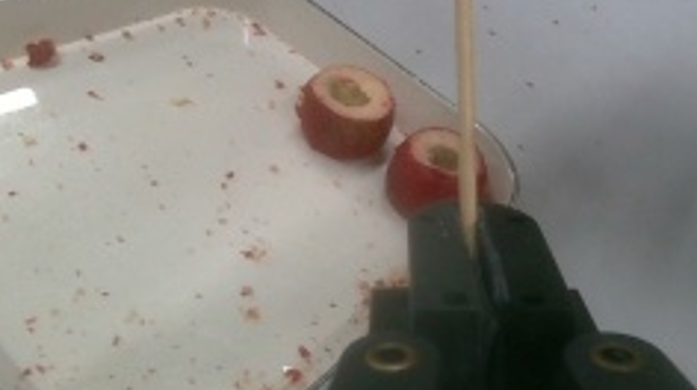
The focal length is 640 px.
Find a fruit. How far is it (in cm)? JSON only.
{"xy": [347, 104], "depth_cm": 19.8}
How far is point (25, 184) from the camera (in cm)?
16.3
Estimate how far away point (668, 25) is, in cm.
35.2
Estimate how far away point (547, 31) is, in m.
0.307
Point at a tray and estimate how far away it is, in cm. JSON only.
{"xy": [137, 252], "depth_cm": 16.0}
